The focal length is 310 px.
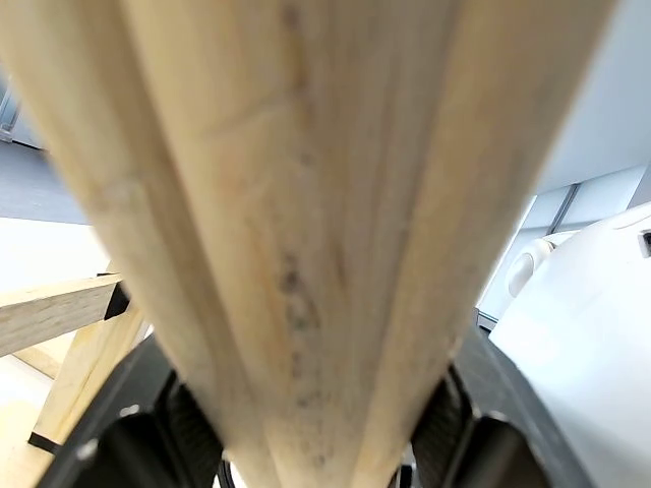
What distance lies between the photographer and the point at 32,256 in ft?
1.537

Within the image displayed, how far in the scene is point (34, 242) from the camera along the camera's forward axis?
0.516m

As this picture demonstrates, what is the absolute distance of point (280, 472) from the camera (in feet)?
0.246

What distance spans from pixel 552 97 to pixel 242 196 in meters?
0.039

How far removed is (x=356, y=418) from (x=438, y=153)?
50mm

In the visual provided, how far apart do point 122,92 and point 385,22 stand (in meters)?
0.032

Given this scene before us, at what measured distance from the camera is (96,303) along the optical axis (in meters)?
0.171

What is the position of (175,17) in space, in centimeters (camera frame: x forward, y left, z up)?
(3.1, 1.5, 2.5)

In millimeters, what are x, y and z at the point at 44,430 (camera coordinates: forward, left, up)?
(194, 179, -109)

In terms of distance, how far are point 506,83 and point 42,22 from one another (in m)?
0.059

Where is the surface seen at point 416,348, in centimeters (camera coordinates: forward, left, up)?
(5.2, -1.6, -1.5)

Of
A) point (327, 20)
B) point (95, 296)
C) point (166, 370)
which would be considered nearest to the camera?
point (327, 20)

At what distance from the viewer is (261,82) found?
0.033 m

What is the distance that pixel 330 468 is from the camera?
7.1 centimetres

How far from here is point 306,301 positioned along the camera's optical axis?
0.147 ft

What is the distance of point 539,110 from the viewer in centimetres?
3.7

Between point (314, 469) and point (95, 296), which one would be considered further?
point (95, 296)

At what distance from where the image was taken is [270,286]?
44 mm

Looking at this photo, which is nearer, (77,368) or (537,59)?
(537,59)

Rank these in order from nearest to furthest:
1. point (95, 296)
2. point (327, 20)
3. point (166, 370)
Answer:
point (327, 20) → point (166, 370) → point (95, 296)

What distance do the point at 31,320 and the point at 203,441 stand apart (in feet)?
0.404

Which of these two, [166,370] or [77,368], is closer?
[166,370]
